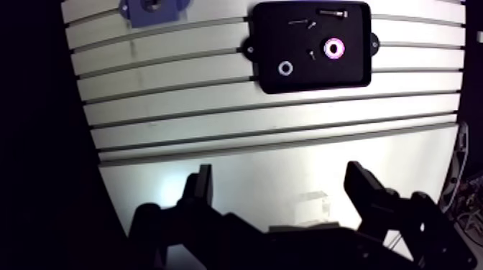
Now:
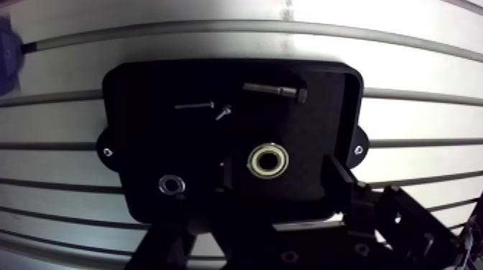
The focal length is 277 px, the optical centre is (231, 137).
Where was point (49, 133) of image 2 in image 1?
[206, 45]
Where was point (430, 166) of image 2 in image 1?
[418, 59]
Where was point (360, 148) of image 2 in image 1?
[375, 43]
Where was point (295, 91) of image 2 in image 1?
[342, 13]
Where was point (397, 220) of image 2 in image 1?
on the gripper
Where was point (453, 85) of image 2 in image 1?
[418, 11]
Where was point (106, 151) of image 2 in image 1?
[249, 48]
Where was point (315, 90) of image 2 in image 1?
[350, 14]
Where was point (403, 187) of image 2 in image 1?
[405, 73]
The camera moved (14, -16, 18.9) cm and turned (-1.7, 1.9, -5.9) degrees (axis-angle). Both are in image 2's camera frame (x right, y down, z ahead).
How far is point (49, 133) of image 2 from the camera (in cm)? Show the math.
In image 1: (206, 45)
Lens distortion: too large to triangulate
Estimated depth ≈ 22.8 cm
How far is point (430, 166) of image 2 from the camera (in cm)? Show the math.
In image 1: (418, 59)
Lens distortion: too large to triangulate
Estimated depth ≈ 25.1 cm
